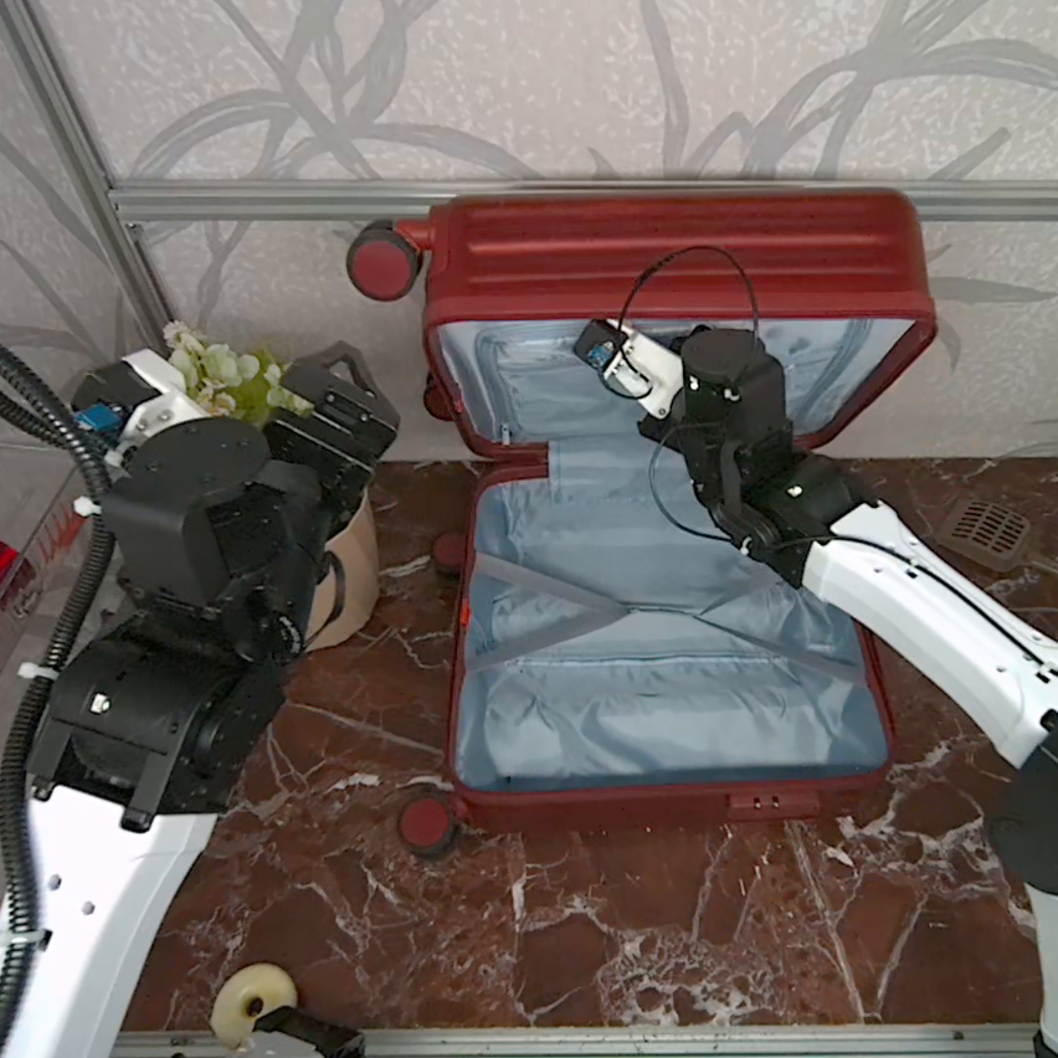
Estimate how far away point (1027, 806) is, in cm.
51.8
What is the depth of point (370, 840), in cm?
90.9
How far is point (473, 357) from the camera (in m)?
0.81
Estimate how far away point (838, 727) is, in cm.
93.1
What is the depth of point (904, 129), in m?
0.93
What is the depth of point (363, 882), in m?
0.88
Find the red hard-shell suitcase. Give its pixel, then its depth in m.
(614, 627), 0.953 m
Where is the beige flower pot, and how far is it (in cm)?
(345, 583), 54.1 cm
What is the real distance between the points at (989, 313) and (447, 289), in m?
0.69
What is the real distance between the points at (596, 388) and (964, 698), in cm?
33.7
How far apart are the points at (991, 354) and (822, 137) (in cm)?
38.2
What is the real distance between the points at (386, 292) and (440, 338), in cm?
5.9
